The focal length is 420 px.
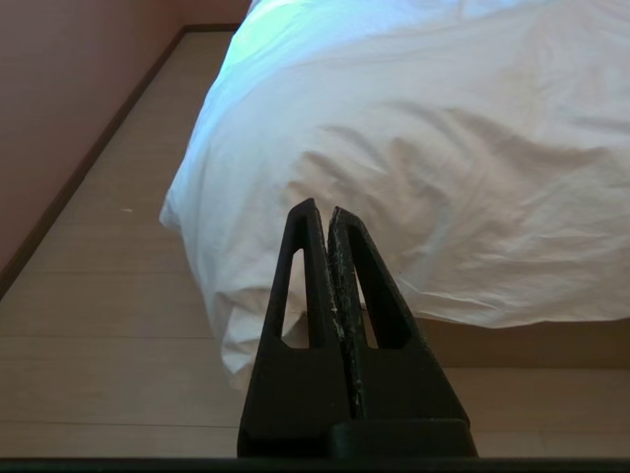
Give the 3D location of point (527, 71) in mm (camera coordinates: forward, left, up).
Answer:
(482, -237, 184)

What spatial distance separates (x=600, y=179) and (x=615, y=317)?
8.04 inches

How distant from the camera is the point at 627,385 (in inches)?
34.21

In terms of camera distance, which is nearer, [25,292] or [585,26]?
[585,26]

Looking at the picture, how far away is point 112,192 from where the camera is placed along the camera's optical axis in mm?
1349

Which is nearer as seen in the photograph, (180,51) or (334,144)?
(334,144)

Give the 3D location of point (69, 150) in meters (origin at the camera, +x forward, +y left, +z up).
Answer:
(1.341, 0.799, 0.278)

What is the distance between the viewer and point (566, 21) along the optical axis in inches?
21.30

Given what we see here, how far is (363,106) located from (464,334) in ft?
1.747

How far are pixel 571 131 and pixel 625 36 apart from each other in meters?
0.179

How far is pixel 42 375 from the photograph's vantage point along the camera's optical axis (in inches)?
35.00

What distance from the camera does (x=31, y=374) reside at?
2.915 ft

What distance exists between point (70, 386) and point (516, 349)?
92.3cm

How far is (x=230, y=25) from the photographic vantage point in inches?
100.58

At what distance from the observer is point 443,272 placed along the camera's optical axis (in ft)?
1.673

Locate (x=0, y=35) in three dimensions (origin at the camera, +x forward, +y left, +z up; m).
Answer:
(1.055, 0.811, 0.520)

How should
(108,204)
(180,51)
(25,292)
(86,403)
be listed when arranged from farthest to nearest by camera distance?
(180,51) > (108,204) > (25,292) > (86,403)

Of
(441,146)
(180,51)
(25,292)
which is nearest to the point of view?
(441,146)

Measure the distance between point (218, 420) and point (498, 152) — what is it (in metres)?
0.695

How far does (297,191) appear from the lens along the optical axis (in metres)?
0.466

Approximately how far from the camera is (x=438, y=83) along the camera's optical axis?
476mm

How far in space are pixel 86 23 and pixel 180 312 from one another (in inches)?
44.80

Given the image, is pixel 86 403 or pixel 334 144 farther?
pixel 86 403
